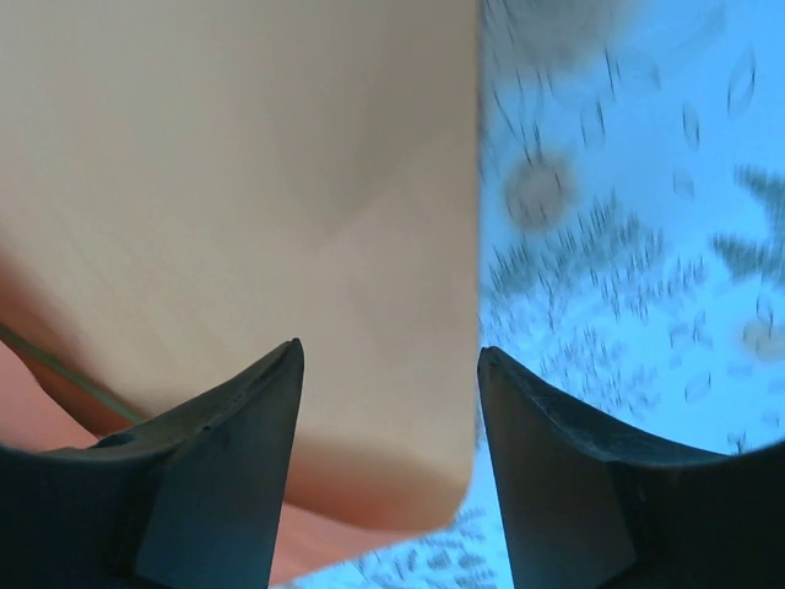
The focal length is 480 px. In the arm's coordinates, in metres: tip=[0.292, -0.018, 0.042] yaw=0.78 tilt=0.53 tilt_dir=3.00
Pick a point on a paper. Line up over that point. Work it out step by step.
Paper: at (245, 160)
Going straight down, the gripper lands at: (418, 310)
Offset right in the image ≈ -0.065 m
Offset up in the image ≈ 0.050 m
Image right, in the arm's axes = (cos(yaw), sin(yaw)) = (cos(0.78), sin(0.78)) = (0.711, 0.703)
Image up, in the arm's axes = (-sin(yaw), cos(yaw)) = (-0.703, 0.711)
Move = offset right × image right + offset up × image up = -0.065 × (0.711, 0.703) + 0.050 × (-0.703, 0.711) = (-0.081, -0.010) m
New position = tip + move = (0.292, -0.018) + (-0.081, -0.010) = (0.211, -0.028) m
Distance to move = √((-0.081)² + (-0.010)²) = 0.082 m
Already lined up (within 0.02 m)? 0.082 ≥ 0.02, so no
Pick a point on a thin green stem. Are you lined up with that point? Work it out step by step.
Thin green stem: at (55, 362)
Going straight down, the gripper lands at: (418, 310)
Offset right in the image ≈ -0.203 m
Offset up in the image ≈ -0.066 m
Image right, in the arm's axes = (cos(yaw), sin(yaw)) = (cos(0.78), sin(0.78)) = (0.711, 0.703)
Image up, in the arm's axes = (-sin(yaw), cos(yaw)) = (-0.703, 0.711)
Move = offset right × image right + offset up × image up = -0.203 × (0.711, 0.703) + (-0.066) × (-0.703, 0.711) = (-0.098, -0.190) m
New position = tip + move = (0.292, -0.018) + (-0.098, -0.190) = (0.194, -0.208) m
Distance to move = √((-0.098)² + (-0.190)²) = 0.214 m
Lined up (within 0.02 m)? 0.214 ≥ 0.02, so no
